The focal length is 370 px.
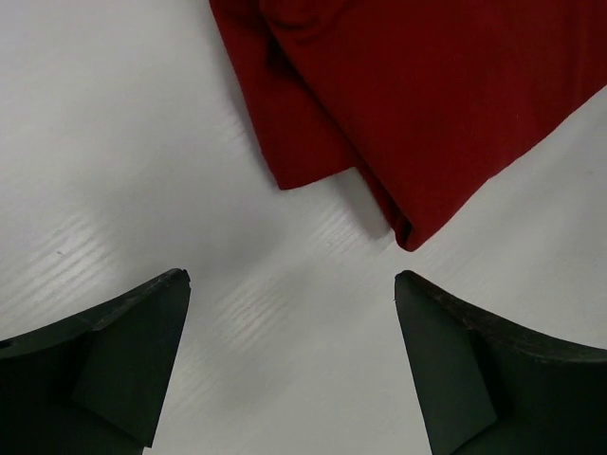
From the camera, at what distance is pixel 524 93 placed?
207 millimetres

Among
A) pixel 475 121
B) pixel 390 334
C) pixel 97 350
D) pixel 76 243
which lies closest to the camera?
pixel 97 350

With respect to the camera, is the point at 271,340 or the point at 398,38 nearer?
the point at 398,38

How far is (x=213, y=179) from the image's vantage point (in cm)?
18.3

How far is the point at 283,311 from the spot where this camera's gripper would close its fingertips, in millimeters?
64

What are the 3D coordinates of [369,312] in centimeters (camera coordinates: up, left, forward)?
(-4.8, -3.8, 22.6)

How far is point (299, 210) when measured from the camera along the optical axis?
0.200 meters

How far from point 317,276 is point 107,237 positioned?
0.108m

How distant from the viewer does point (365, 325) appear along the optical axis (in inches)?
8.92

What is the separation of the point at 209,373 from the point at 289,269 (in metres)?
0.070

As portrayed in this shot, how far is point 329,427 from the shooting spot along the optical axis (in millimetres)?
230

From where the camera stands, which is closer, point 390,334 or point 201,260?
point 201,260

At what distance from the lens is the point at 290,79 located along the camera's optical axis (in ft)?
0.568

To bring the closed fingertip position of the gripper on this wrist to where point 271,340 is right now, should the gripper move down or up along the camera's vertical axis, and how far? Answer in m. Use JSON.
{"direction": "down", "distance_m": 0.044}

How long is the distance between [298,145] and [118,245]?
9.7 cm

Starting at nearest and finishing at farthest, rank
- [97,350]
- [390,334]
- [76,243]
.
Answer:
[97,350]
[76,243]
[390,334]

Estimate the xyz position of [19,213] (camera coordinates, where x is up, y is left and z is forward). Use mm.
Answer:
(8, 124, 158)

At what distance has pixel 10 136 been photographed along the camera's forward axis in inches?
6.02

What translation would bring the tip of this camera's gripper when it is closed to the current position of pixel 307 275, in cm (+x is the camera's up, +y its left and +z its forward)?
(-0.8, -0.7, 5.9)

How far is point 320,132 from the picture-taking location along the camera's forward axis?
0.585ft

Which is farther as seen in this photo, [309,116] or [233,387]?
[233,387]

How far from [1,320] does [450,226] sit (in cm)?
24.1

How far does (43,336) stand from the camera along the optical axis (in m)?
0.081

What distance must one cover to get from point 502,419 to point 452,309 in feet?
0.105

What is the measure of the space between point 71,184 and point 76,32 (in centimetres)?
6.4

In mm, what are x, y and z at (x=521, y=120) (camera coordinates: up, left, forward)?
(64, -123, 210)

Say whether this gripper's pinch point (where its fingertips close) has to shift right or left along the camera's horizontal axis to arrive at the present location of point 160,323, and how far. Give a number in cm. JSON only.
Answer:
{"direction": "left", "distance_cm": 4.2}
